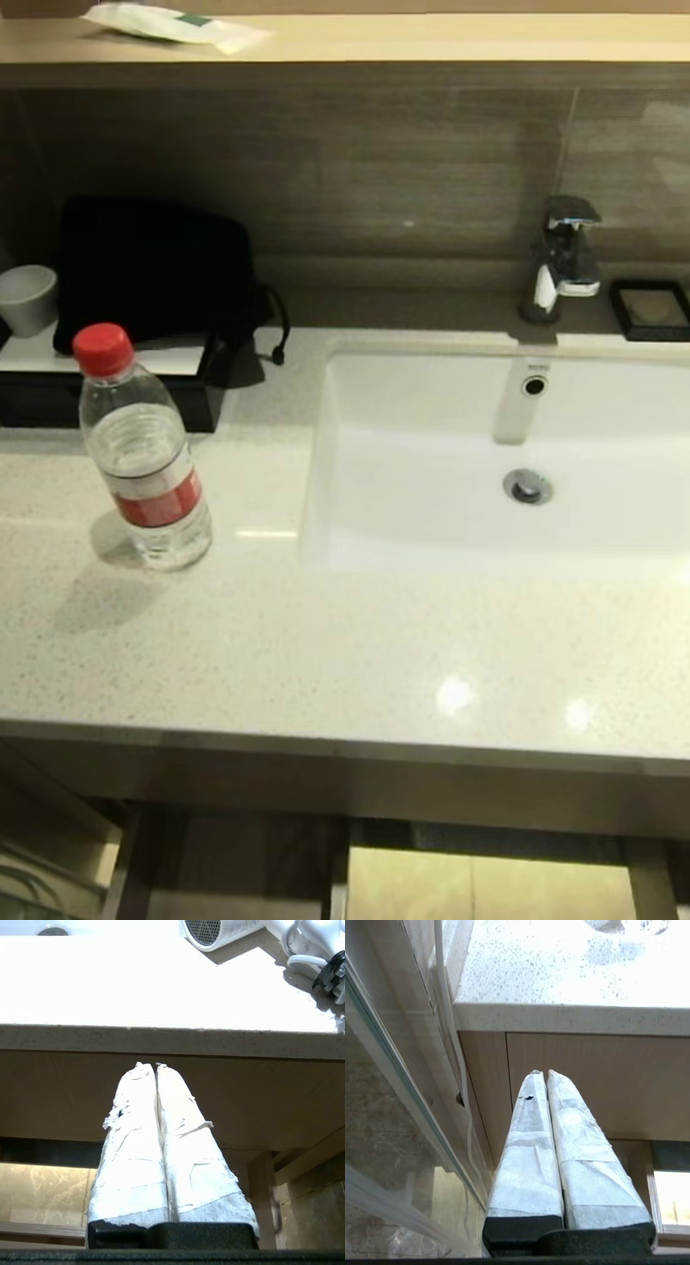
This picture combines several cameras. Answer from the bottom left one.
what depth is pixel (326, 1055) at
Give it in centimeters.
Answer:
30.4 centimeters.
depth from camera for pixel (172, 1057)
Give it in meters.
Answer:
0.331 meters.
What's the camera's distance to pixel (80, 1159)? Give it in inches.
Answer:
31.0 inches.
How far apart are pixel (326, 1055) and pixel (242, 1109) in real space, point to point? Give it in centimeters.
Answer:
15.6 centimeters.
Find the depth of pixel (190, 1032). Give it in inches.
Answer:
10.5 inches.
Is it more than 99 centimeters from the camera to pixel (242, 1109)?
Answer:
No.
